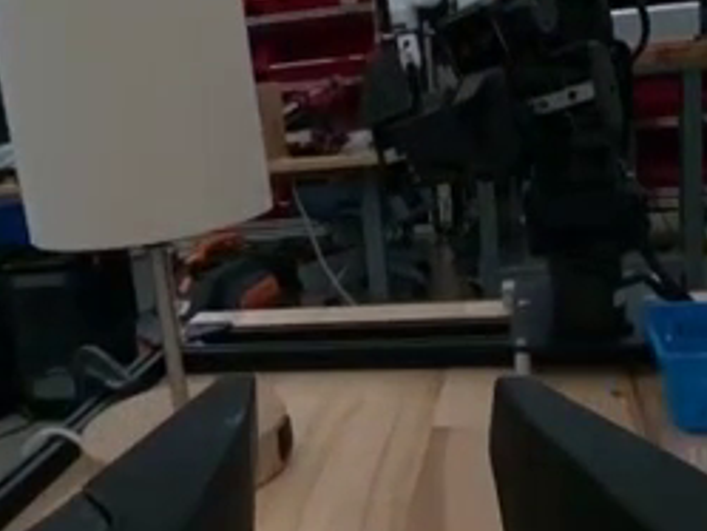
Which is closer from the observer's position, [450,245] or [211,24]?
[211,24]

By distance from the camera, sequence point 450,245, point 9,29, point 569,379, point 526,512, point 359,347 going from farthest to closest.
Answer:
1. point 450,245
2. point 359,347
3. point 569,379
4. point 9,29
5. point 526,512

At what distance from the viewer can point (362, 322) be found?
0.83 m

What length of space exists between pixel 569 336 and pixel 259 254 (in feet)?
6.14

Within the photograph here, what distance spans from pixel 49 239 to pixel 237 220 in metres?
0.11

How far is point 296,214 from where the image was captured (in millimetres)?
3648

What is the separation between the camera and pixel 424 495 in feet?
1.80

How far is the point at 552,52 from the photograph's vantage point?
58.0 cm

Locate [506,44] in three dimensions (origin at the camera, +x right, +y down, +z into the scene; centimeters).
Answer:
(9.6, -14.1, 59.2)

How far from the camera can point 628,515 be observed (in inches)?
2.89

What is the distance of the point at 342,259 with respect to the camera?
11.685 ft

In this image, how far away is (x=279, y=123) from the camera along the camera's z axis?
9.535 feet

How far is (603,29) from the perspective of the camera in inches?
24.75

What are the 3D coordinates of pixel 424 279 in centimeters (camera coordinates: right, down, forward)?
(26.9, 5.5, 360.4)

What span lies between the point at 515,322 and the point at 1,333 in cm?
250.5

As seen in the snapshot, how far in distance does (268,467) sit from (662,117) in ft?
8.62

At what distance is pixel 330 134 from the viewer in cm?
300.1

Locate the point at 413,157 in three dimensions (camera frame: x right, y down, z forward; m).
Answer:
(0.035, -0.065, 0.560)

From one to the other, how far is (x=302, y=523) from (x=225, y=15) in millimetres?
301

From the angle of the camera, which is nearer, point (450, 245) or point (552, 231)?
point (552, 231)

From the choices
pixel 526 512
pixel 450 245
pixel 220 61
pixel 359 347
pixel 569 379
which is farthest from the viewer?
pixel 450 245

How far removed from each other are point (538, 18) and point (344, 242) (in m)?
2.96

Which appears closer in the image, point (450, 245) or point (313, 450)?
point (313, 450)
